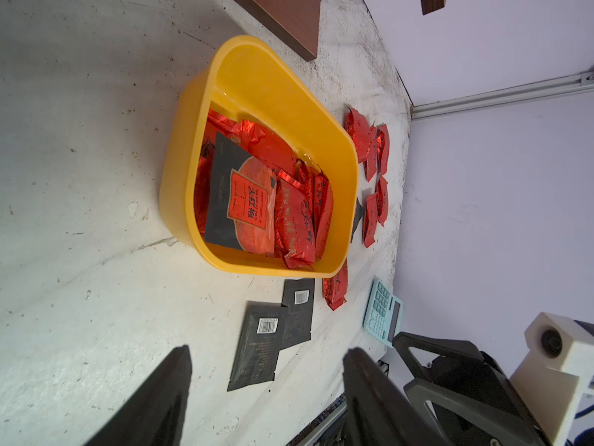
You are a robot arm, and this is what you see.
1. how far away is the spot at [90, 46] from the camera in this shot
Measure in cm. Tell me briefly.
Seen from the camera, the spot at [90, 46] lies at a depth of 14.8 cm.
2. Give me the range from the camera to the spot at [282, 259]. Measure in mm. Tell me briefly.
Along the camera's viewing axis, the spot at [282, 259] is 244 mm out.
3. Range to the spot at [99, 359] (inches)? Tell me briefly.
The distance between the lens and the spot at [99, 359] is 6.5 in.
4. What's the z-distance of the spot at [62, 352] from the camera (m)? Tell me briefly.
In camera coordinates, the spot at [62, 352] has a depth of 0.148 m.
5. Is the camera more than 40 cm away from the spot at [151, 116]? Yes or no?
No.
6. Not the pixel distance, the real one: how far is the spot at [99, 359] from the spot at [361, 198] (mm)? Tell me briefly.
The spot at [99, 359] and the spot at [361, 198] sit about 488 mm from each other.
